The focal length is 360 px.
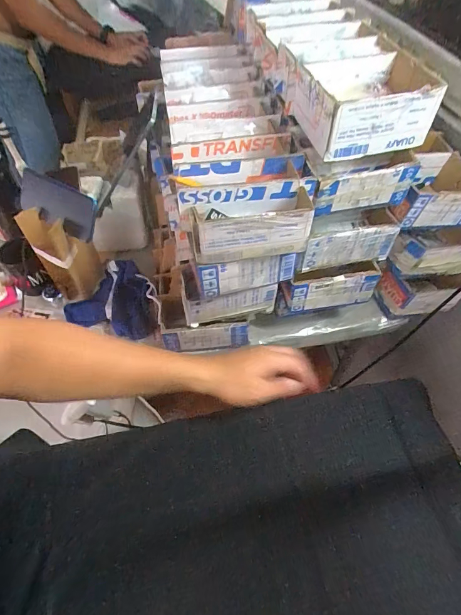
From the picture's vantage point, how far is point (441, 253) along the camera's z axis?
62.4 centimetres

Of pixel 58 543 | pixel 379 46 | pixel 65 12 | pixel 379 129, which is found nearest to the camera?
pixel 58 543

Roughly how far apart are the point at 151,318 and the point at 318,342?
335mm

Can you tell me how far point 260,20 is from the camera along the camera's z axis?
0.606 m

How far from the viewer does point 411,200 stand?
58.8 cm

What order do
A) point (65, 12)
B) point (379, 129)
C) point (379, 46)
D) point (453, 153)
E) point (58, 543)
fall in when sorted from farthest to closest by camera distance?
1. point (65, 12)
2. point (453, 153)
3. point (379, 46)
4. point (379, 129)
5. point (58, 543)

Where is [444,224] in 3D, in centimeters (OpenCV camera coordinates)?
(38.5, -14.9, 64.1)

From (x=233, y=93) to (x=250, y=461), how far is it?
0.612 m

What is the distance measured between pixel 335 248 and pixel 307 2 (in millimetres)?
475

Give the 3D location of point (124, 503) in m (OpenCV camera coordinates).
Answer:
(-0.120, 0.222, 0.402)

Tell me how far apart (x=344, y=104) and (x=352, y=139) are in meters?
0.053

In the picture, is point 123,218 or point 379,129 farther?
point 123,218

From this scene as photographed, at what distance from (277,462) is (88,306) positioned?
46.7cm

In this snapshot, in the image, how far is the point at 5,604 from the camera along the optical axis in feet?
1.150

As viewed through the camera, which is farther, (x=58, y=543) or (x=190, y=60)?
(x=190, y=60)

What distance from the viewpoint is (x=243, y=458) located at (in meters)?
0.430

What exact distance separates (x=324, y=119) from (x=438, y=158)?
0.336m

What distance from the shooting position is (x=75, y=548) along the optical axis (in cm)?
37.9

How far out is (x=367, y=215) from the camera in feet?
2.050

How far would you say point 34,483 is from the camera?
40.2cm

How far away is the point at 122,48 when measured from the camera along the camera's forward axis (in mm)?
1224

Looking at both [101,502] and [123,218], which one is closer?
[101,502]

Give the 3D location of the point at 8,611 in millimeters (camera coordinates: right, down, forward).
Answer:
(-217, 298, 349)
